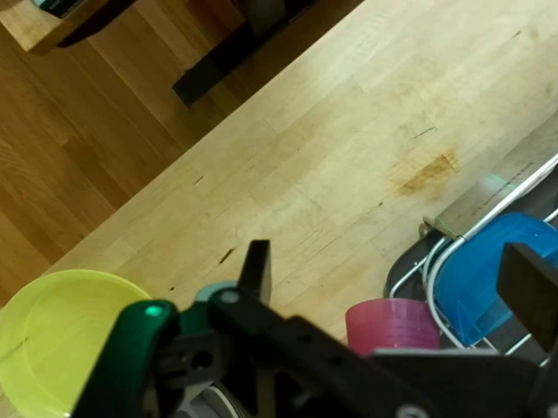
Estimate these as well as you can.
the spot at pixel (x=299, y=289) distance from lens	44.5 cm
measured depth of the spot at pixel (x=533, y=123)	40.6 cm
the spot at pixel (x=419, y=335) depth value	30.9 cm
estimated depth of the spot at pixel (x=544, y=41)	39.4 cm
